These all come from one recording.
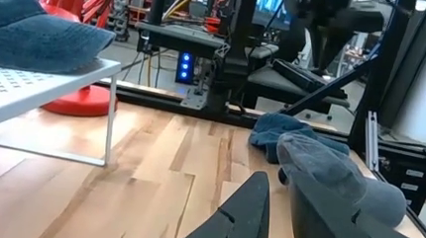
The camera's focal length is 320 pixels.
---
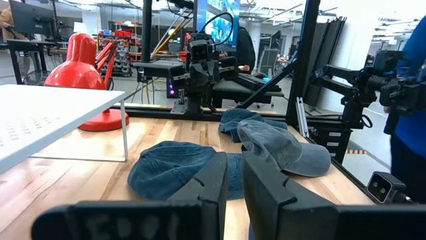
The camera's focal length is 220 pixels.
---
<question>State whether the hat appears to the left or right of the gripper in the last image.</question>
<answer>right</answer>
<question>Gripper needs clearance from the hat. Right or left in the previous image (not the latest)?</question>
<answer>left</answer>
